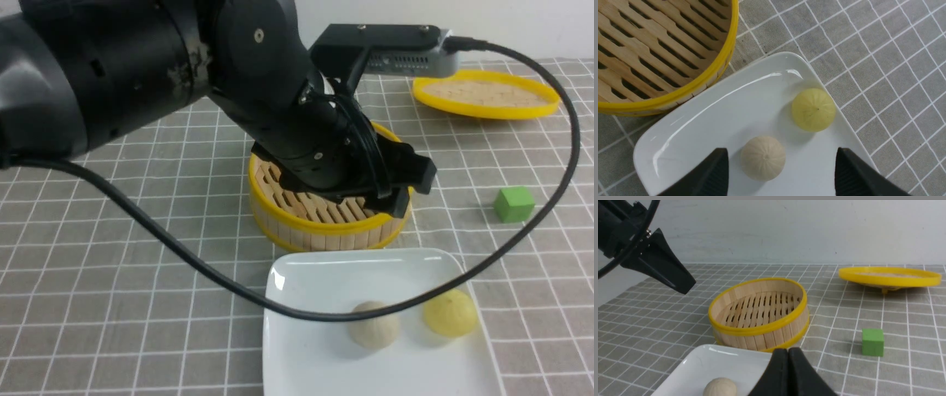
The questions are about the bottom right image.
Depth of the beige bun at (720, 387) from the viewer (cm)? From the lens, the beige bun at (720, 387) is about 37.1 centimetres away.
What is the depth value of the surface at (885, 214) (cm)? From the viewpoint of this photo, the surface at (885, 214) is 69.3 centimetres away.
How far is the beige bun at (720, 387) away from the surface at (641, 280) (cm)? A straight line from the beige bun at (720, 387) to the surface at (641, 280) would be 73.3 centimetres long.
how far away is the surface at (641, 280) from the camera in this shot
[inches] From where the picture was taken, the surface at (641, 280) is about 36.7 inches away.
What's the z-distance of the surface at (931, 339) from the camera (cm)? The surface at (931, 339) lies at roughly 45.8 centimetres from the camera.
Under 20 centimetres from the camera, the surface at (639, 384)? nope
